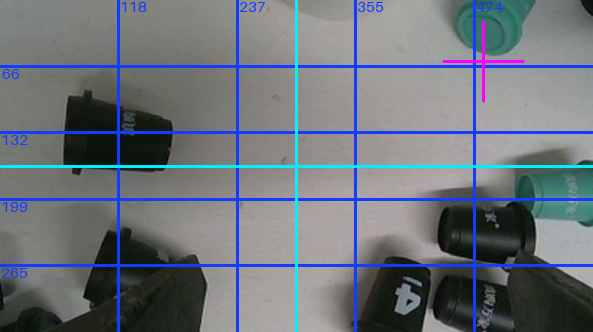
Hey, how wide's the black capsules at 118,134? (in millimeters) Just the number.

28

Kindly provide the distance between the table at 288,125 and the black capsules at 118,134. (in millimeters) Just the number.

86

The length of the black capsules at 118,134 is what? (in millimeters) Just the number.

43

